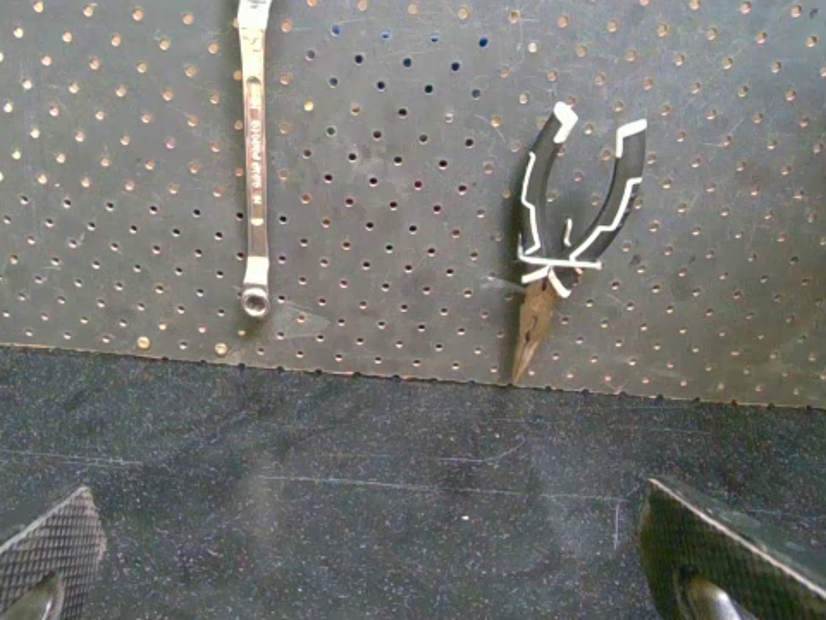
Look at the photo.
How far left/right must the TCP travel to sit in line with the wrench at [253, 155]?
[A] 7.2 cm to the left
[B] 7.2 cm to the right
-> [A] 7.2 cm to the left
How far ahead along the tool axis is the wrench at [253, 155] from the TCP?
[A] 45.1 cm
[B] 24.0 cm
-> [B] 24.0 cm
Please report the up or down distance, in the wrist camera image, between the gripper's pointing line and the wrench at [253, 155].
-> 1.3 cm up
